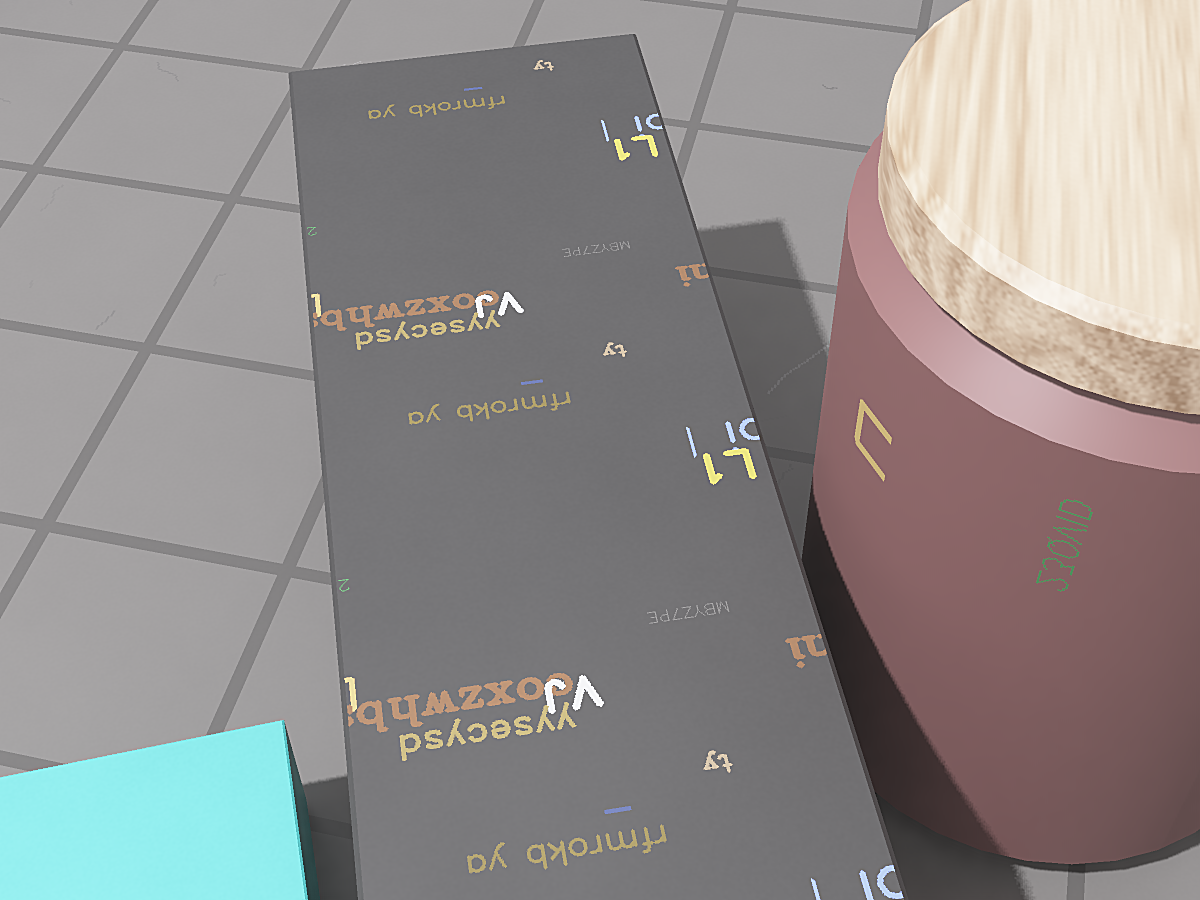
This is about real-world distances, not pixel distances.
- dist the spot at (30, 402) to the spot at (358, 612): 15.7 centimeters
- more distant of the spot at (478, 65) / the spot at (107, 833): The spot at (478, 65)
- the spot at (30, 402) minus the spot at (1114, 234) depth: 15.9 centimeters
- the spot at (1022, 745) to the spot at (107, 833) straight line: 14.6 centimeters
- the spot at (529, 621) range from camera: 24.4 centimeters
- the spot at (1022, 745) depth: 26.5 centimeters
